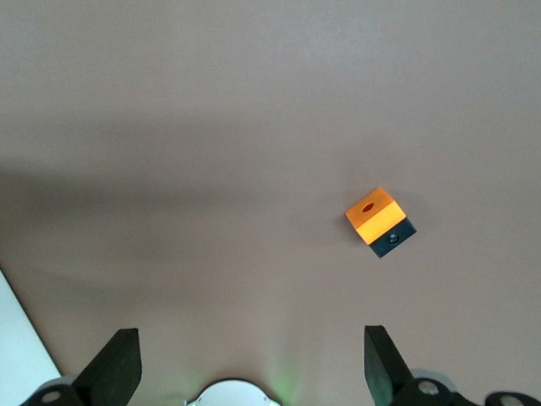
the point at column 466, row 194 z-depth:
0.637 meters
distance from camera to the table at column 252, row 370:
0.742 meters
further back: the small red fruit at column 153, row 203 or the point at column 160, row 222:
no small red fruit in this image
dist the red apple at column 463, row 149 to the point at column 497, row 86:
not in the image
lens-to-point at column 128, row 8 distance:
0.526 meters
